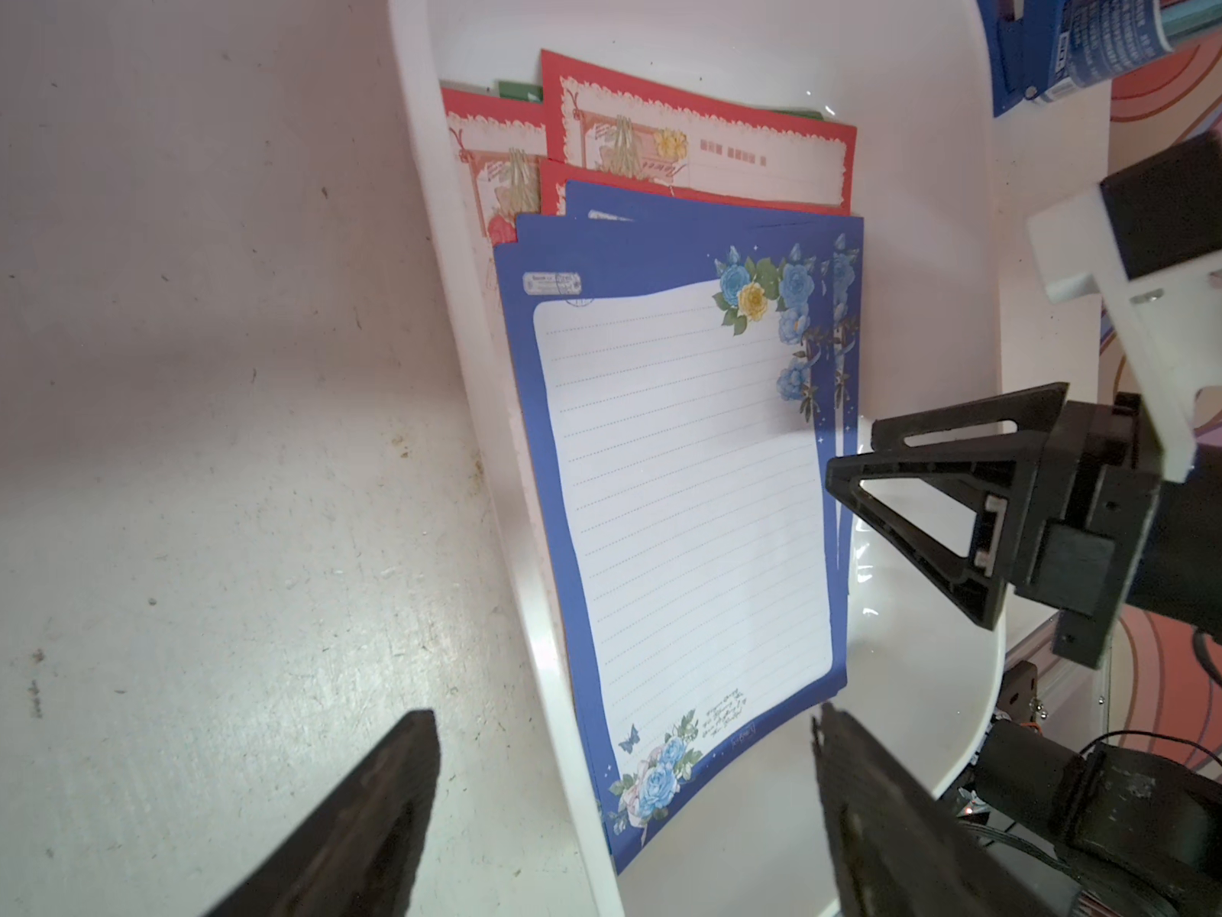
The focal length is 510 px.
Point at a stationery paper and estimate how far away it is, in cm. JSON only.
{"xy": [632, 128], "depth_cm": 21.0}
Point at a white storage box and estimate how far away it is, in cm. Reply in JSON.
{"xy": [887, 62], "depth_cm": 23.6}
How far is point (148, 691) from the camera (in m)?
0.149
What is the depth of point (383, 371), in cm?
17.3
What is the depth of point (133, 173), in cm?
13.8
